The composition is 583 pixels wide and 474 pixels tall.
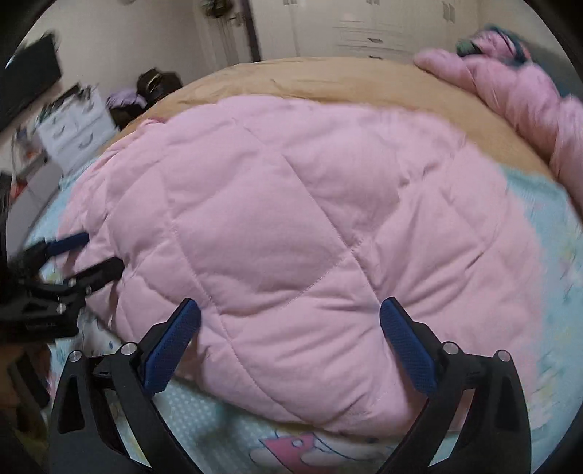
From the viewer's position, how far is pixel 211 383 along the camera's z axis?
0.321 feet

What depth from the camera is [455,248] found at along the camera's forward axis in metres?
0.100

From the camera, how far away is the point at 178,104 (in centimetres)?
65.8

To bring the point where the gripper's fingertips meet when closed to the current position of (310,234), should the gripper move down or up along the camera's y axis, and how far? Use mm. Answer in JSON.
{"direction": "up", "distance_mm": 39}

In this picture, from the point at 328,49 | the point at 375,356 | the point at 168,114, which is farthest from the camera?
the point at 328,49

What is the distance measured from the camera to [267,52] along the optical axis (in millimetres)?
1745

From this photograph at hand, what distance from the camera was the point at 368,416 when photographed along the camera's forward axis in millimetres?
75

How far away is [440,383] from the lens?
0.155ft

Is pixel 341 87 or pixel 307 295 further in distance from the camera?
pixel 341 87

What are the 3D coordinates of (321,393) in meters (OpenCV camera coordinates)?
(0.015, 0.072, 0.086)

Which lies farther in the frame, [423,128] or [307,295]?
[423,128]

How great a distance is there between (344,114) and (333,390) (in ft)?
0.674

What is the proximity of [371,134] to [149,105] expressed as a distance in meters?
1.869

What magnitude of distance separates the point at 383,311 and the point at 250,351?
0.067m

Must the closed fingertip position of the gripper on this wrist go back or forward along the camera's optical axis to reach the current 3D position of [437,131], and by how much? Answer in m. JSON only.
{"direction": "forward", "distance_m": 0.043}

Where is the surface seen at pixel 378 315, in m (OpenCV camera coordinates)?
(0.043, 0.037, 0.099)

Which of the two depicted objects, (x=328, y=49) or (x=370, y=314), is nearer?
(x=370, y=314)

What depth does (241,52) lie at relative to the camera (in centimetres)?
197.0

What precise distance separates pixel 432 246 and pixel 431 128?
151 mm

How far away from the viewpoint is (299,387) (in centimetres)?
8.8

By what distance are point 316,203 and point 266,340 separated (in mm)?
76

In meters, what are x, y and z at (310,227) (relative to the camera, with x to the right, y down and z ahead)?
(0.011, -0.006, 0.115)

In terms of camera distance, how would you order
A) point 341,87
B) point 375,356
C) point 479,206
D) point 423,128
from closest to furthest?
1. point 375,356
2. point 479,206
3. point 423,128
4. point 341,87

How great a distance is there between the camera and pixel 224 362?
98 millimetres

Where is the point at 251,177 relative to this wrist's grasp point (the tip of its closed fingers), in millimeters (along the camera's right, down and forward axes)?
(-24, -74, 2)

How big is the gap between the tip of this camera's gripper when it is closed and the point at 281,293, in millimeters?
23

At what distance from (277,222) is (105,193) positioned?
19.2cm
